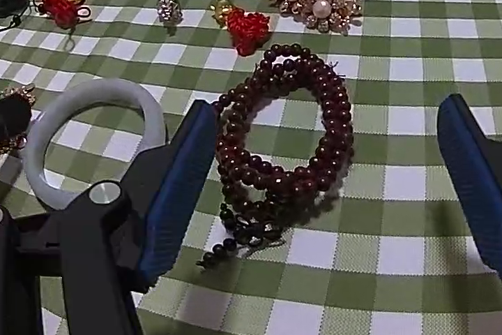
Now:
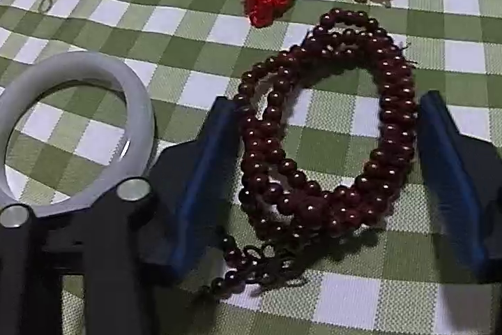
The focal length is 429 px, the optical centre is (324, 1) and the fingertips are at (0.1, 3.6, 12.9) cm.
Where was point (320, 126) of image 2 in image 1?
[291, 125]
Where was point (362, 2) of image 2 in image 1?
[325, 32]
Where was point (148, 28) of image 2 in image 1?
[157, 61]
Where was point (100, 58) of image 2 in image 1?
[120, 83]
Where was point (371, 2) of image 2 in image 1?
[332, 32]
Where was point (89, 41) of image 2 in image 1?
[109, 72]
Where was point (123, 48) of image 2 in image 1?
[138, 76]
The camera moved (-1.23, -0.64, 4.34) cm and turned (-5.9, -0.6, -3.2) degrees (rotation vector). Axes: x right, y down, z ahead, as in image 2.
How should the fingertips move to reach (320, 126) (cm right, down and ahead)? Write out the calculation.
Same point in image 1: (291, 125)
Lens distortion: small
Without the rotation = (291, 125) rotated by (5.9, 0.6, 3.2) degrees = (291, 76)
Disparity in y = 76 − 126 = -50 px
Pixels from centre = 76 − 1 = 75 px
Depth = (focal length × move down − pixels from centre × move ahead) / disparity = (429 × (-0.64) − 75 × 4.34) / (-50) = (-274.56 − 325.5) / (-50) = -600.06 / (-50) = 12.0 cm
Right of the camera = (x − centre x) × depth / focal length = (320 − 324) × 12.0 / 429 = -0.1 cm
Down from the camera = (y − centre y) × depth / focal length = (126 − 1) × 12.0 / 429 = 3.5 cm
Offset = (right, down, depth) − fingertips = (-0.1, 3.5, 12.0) − (0.1, 3.6, 12.9) = (-0.2, -0.1, -0.9) cm
Would closing now pinch that exact spot? yes
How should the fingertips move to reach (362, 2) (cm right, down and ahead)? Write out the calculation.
Same point in image 1: (325, 32)
Lens distortion: small
Without the rotation = (325, 32) rotated by (5.9, 0.6, 3.2) degrees = (329, -12)
Disparity in x = 329 − 362 = -33 px
Pixels from centre = 329 − 324 = 5 px
Depth = (focal length × move right − pixels from centre × move ahead) / disparity = (429 × (-1.23) − 5 × 4.34) / (-33) = (-527.67 − 21.7) / (-33) = -549.37 / (-33) = 16.6 cm
Right of the camera = (x − centre x) × depth / focal length = (362 − 324) × 16.6 / 429 = 1.5 cm
Down from the camera = (y − centre y) × depth / focal length = (2 − 1) × 16.6 / 429 = 0.0 cm
Offset = (right, down, depth) − fingertips = (1.5, 0.0, 16.6) − (0.1, 3.6, 12.9) = (1.4, -3.6, 3.7) cm
Would closing now pinch that exact spot? no
